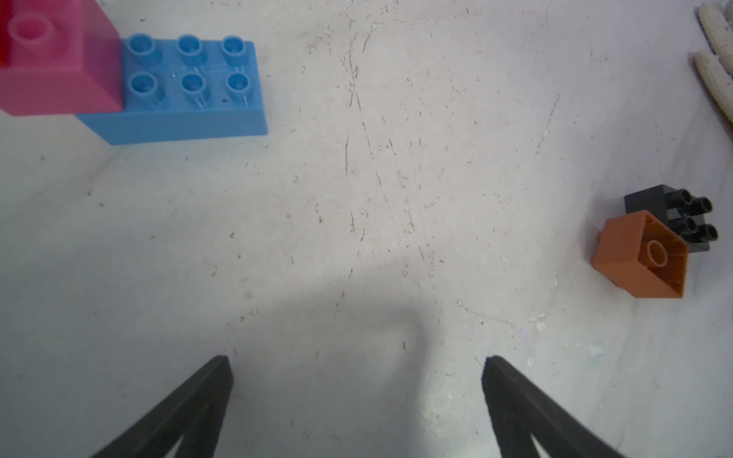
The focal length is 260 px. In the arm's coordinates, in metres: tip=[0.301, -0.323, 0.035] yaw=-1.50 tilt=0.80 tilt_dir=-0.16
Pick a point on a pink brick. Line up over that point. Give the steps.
Pink brick: pixel (62, 73)
Going straight down, the gripper lands at: (352, 363)
Offset right in the picture ≈ -0.094 m
Offset up in the picture ≈ 0.082 m
Picture right, in the arm's axes = (cos(yaw), sin(yaw)) = (cos(-1.50), sin(-1.50)) = (0.071, -0.997)
Picture up, in the arm's axes = (-sin(yaw), cos(yaw)) = (0.997, 0.071)
Move = offset right · picture right + offset up · picture up = -0.094 · (0.071, -0.997) + 0.082 · (0.997, 0.071) = (0.075, 0.100) m
Target = tip + move = (0.301, -0.323) + (0.075, 0.100) = (0.376, -0.223) m
Length of the move = √(0.075² + 0.100²) = 0.125 m
Lined up to begin with (within 0.02 m)? 0.125 ≥ 0.02, so no
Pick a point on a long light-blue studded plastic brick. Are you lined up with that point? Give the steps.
Long light-blue studded plastic brick: pixel (192, 80)
Going straight down, the gripper lands at: (352, 363)
Offset right in the picture ≈ -0.069 m
Offset up in the picture ≈ 0.099 m
Picture right, in the arm's axes = (cos(yaw), sin(yaw)) = (cos(-1.50), sin(-1.50)) = (0.071, -0.997)
Picture up, in the arm's axes = (-sin(yaw), cos(yaw)) = (0.997, 0.071)
Move = offset right · picture right + offset up · picture up = -0.069 · (0.071, -0.997) + 0.099 · (0.997, 0.071) = (0.094, 0.076) m
Target = tip + move = (0.301, -0.323) + (0.094, 0.076) = (0.395, -0.247) m
Length of the move = √(0.094² + 0.076²) = 0.121 m
Lined up (within 0.02 m)? 0.121 ≥ 0.02, so no
